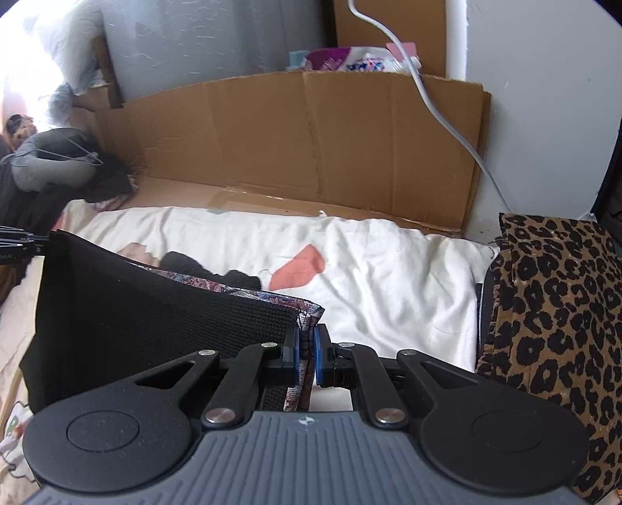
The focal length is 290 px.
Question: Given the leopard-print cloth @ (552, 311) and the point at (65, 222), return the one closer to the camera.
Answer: The leopard-print cloth @ (552, 311)

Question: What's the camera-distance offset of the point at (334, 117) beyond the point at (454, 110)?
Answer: Approximately 9.4 centimeters

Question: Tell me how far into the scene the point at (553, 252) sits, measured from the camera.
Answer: Approximately 20.7 centimeters

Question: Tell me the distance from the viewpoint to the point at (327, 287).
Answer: Approximately 32.8 centimeters

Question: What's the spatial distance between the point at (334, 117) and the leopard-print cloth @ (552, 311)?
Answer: Approximately 34.3 centimeters

